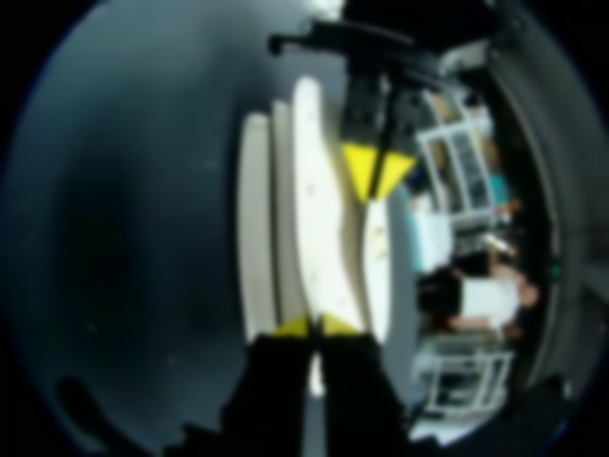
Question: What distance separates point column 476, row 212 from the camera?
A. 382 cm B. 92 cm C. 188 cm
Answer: C.

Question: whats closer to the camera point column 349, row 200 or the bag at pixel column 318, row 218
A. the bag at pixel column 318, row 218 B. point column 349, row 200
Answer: A.

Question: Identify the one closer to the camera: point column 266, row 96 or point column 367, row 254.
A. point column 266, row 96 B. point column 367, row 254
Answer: B.

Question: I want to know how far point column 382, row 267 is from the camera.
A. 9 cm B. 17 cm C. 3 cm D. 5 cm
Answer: B.

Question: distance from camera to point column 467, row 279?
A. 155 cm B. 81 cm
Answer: A.

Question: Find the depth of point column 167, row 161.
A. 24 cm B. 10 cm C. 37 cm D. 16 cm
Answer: B.

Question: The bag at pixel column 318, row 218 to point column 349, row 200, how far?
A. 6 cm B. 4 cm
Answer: B.

